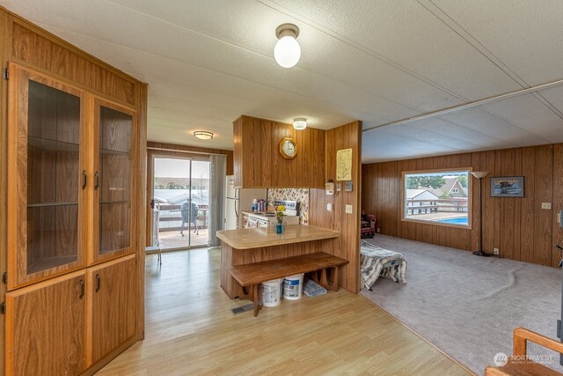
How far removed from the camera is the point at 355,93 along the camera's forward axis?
2.27 metres

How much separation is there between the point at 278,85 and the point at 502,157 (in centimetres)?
579

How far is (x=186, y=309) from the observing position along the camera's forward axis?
9.31 ft

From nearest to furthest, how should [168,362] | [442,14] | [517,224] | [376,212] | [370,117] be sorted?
[442,14]
[168,362]
[370,117]
[517,224]
[376,212]

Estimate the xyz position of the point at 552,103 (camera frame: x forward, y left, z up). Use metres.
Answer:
(2.44, -2.81, 0.88)

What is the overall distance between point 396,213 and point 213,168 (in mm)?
5579

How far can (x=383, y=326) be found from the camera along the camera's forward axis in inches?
99.9

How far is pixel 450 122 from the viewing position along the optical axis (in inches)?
125

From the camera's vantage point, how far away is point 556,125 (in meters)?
3.24

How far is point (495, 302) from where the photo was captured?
3.07 meters

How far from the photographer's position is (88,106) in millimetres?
1724

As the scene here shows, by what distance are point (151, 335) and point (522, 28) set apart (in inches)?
144

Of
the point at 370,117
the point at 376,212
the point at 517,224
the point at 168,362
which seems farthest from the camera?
the point at 376,212

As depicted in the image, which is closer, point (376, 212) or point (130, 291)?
point (130, 291)

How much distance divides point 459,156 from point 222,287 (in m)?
6.24

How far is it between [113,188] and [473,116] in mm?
4025

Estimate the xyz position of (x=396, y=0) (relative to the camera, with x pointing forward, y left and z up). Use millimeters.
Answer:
(1145, -560, 913)

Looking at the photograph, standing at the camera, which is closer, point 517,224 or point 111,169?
point 111,169

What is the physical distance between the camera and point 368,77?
1921 mm

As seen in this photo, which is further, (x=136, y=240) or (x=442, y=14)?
(x=136, y=240)

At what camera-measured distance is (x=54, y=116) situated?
1.61 metres

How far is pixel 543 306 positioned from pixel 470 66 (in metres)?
3.33

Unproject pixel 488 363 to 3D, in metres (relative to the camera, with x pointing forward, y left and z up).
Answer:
(1.98, -1.75, -1.48)
